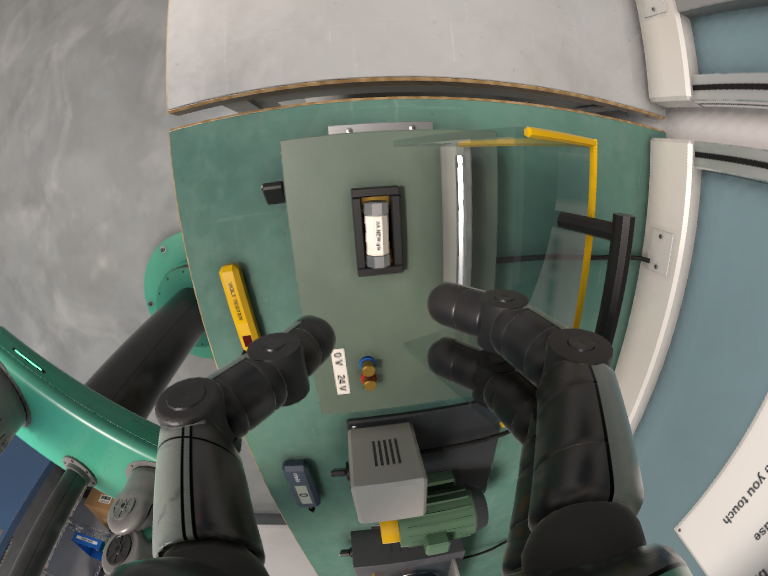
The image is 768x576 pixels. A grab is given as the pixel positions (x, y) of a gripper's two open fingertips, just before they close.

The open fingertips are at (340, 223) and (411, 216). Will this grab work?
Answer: Yes

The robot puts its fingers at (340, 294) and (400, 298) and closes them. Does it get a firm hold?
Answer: No

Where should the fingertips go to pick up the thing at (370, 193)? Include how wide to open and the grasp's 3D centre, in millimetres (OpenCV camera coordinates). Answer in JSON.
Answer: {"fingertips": [[341, 234], [412, 228]], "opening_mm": 64, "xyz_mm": [-6, -51, 300]}

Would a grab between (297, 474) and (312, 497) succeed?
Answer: No

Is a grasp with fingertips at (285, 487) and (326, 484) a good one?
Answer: Yes

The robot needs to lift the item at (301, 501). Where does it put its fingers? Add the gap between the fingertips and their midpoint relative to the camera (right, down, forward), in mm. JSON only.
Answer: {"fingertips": [[279, 480], [326, 477]], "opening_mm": 88, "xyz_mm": [-146, 344, 529]}

